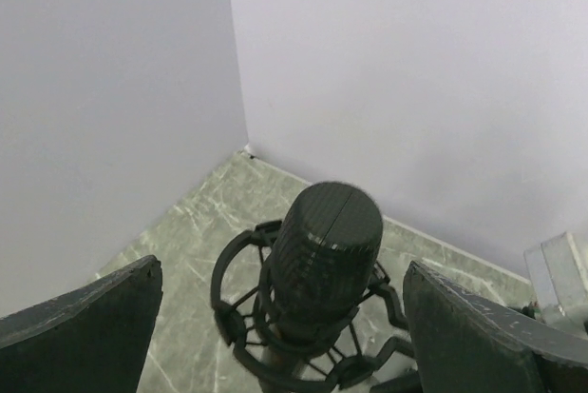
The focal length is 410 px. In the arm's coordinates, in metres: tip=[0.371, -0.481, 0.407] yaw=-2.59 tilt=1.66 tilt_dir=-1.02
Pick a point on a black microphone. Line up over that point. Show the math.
Black microphone: at (324, 275)
Where the gripper would land: (288, 363)
Offset right in the picture ≈ 0.016 m
Offset up in the picture ≈ 0.004 m
Picture right, in the arm's axes = (cos(yaw), sin(yaw)) = (cos(-2.59), sin(-2.59)) = (-0.852, -0.524)
Picture up, in the arm's axes = (-sin(yaw), cos(yaw)) = (0.524, -0.852)
Move = offset right * picture right + offset up * picture up = 0.016 * (-0.852, -0.524) + 0.004 * (0.524, -0.852) = (-0.012, -0.012) m
Target = tip + move = (0.371, -0.481) + (-0.012, -0.012) = (0.359, -0.493) m
Length of the move = sqrt((-0.012)^2 + (-0.012)^2) = 0.017 m
Lined up already (within 0.02 m)? 0.017 < 0.02, so yes
